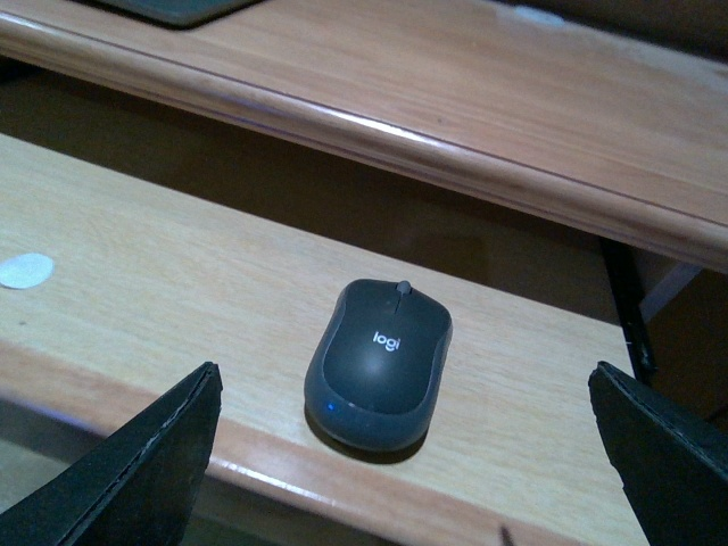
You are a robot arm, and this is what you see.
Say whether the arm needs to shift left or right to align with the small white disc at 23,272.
Left

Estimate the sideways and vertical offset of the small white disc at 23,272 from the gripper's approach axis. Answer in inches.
Left 7.0 in; down 1.6 in

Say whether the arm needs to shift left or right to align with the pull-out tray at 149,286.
Left

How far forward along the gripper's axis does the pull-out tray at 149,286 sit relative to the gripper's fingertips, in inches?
~4.9 in

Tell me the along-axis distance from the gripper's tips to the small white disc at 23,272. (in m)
~0.119 m

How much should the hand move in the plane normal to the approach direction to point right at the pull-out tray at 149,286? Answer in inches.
Left 4.7 in; down 2.0 in

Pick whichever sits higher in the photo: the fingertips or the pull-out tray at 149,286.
The pull-out tray at 149,286

